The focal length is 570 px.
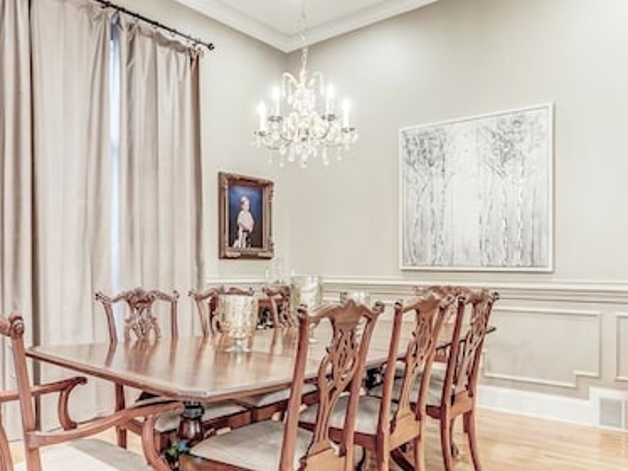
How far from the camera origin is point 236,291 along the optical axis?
10.9 ft

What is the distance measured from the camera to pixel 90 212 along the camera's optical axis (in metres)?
3.97

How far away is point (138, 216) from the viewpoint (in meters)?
4.30

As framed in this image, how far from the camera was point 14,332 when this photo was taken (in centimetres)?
134

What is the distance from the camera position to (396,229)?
524cm

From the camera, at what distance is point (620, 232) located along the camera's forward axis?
4.18 m

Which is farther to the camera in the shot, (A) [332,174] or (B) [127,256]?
(A) [332,174]

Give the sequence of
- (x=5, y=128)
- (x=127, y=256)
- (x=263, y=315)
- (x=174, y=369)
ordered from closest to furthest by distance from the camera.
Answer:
1. (x=174, y=369)
2. (x=5, y=128)
3. (x=127, y=256)
4. (x=263, y=315)

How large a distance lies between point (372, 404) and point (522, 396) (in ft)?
7.58

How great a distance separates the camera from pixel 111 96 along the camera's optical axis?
4270 mm

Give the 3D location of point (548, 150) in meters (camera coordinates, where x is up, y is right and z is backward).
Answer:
(0.62, 1.72, -4.47)

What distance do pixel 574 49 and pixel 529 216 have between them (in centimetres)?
123

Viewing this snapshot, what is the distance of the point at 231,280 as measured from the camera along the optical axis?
532 cm

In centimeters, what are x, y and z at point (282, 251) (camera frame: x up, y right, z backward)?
(-17, -34, -591)

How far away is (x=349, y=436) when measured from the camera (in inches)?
81.0

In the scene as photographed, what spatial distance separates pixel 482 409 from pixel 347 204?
2200 mm

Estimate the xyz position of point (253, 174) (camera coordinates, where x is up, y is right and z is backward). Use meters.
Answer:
(0.59, -0.60, -5.58)

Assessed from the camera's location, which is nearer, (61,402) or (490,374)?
(61,402)

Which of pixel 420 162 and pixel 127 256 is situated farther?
pixel 420 162

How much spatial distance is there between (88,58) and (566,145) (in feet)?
11.5

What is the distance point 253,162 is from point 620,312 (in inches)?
131

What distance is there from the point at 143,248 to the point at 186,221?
48 cm

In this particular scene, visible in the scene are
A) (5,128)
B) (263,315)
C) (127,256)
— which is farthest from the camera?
(263,315)
